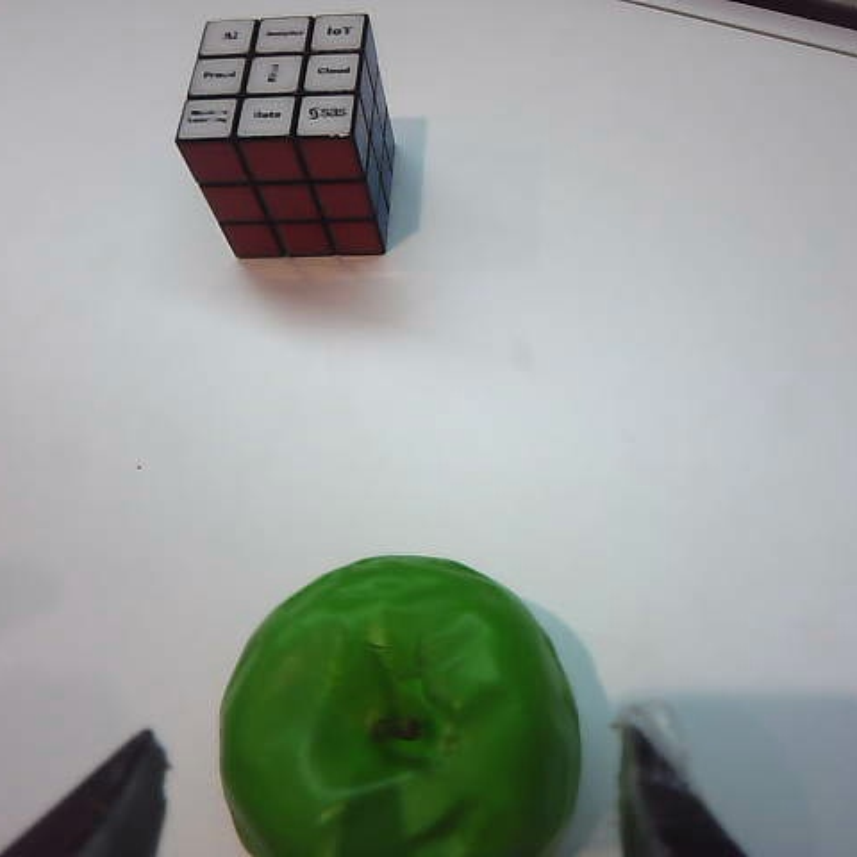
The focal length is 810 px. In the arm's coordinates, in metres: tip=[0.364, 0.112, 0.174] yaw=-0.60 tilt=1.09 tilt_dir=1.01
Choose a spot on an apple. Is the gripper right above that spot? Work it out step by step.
Apple: pixel (402, 722)
Going straight down, the gripper lands at: (451, 804)
Offset right in the image: about -0.010 m
Offset up in the image: about 0.013 m
Image right, in the arm's axes = (cos(yaw), sin(yaw)) = (cos(-0.60), sin(-0.60)) = (0.825, -0.565)
Image up, in the arm's axes = (-sin(yaw), cos(yaw)) = (0.565, 0.825)
Move = offset right * image right + offset up * image up = -0.010 * (0.825, -0.565) + 0.013 * (0.565, 0.825) = (-0.001, 0.016) m
Goal = tip + move = (0.364, 0.112) + (-0.001, 0.016) = (0.363, 0.128) m
Distance to move = sqrt((-0.001)^2 + 0.016^2) = 0.016 m
Lined up (within 0.02 m)? 0.016 < 0.02, so yes
